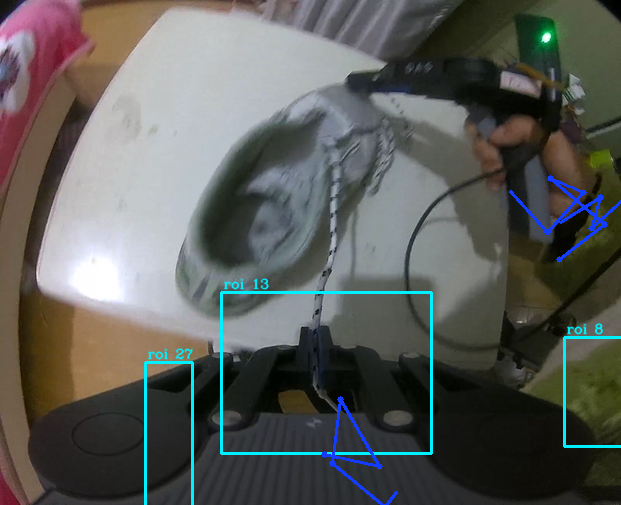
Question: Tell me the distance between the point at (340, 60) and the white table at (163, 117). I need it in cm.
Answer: 22.7

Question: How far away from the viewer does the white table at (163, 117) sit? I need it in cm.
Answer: 23.8

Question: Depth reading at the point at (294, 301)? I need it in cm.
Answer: 26.3

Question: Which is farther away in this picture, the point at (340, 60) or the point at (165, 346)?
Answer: point at (165, 346)

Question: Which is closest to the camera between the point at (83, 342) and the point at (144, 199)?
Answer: point at (144, 199)

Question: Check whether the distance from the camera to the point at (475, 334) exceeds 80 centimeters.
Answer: No.

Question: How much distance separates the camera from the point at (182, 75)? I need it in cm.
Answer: 24.6

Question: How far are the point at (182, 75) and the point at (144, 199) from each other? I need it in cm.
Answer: 15.0

